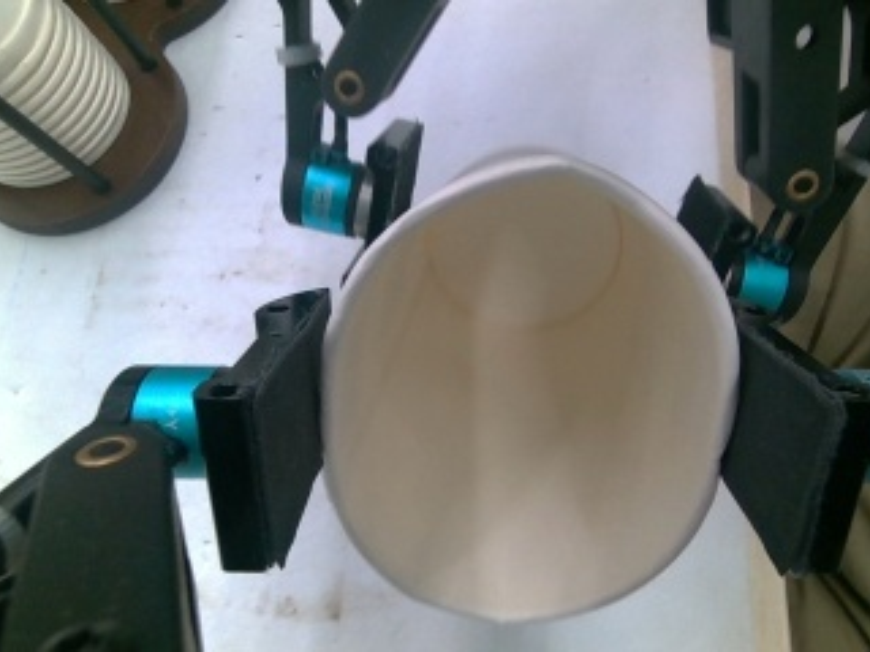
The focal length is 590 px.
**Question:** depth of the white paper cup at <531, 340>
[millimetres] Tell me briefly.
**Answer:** The z-distance from the camera to the white paper cup at <531, 340> is 156 mm.

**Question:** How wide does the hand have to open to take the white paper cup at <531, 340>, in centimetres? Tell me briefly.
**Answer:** Side to side, the width of the white paper cup at <531, 340> is about 6 cm.

